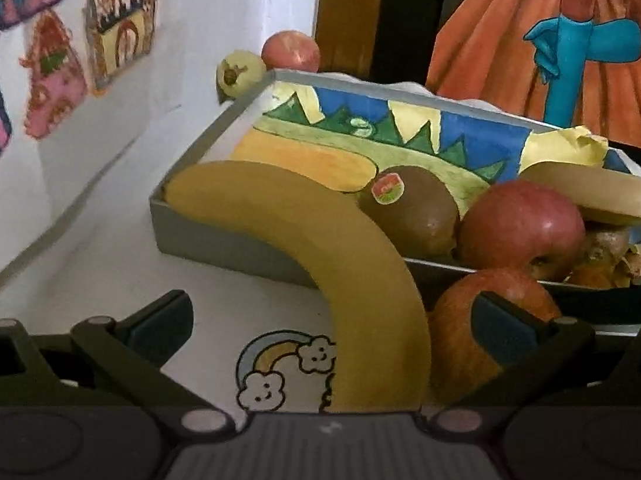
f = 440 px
Making a collage where they overlap and the real depth order is kept, which of the small yellow-green fruit located at (239,70) or the yellow banana goes behind?
The small yellow-green fruit
If the red fruit located at (290,49) were put where the kiwi is and the kiwi where the red fruit located at (290,49) is, would the kiwi be moving away from the camera?
Yes
If a cloth were dragged sideways across the view toward the right, which would be the final one it met, the red fruit located at (290,49) or the kiwi?
The kiwi
In a re-render with exponential distance fog, which would show weaker contrast, the yellow banana or the small yellow-green fruit located at (239,70)?
The small yellow-green fruit
A helper must lay a rope straight from the camera to one object. Which requires the longest rope, the kiwi or the red fruit located at (290,49)?
The red fruit
If the kiwi and the small yellow-green fruit located at (239,70) were packed in a box in reverse order from how the photo shows them, which side would the small yellow-green fruit located at (239,70) be on, right or left?
Right
